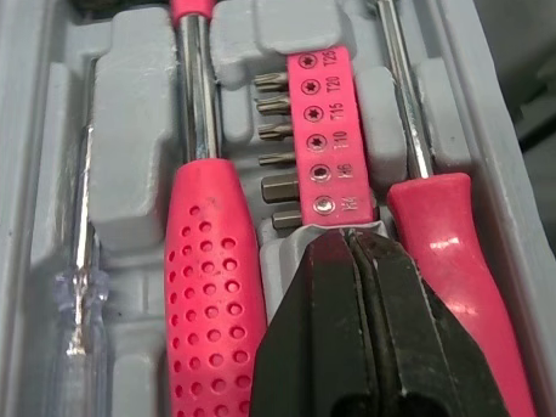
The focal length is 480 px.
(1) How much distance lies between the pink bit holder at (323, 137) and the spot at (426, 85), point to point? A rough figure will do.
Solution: About 3 cm apart.
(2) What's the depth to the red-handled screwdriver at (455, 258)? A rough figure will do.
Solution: 9 cm, roughly.
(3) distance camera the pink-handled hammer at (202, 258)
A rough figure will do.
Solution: Somewhere near 10 cm.
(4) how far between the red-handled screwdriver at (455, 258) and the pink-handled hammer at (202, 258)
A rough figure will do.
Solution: I get 5 cm.
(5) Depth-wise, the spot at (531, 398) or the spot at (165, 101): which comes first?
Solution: Going with the spot at (531, 398).
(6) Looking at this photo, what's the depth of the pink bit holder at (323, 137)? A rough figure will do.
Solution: Close to 11 cm.
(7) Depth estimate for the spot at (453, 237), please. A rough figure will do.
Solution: Roughly 9 cm.
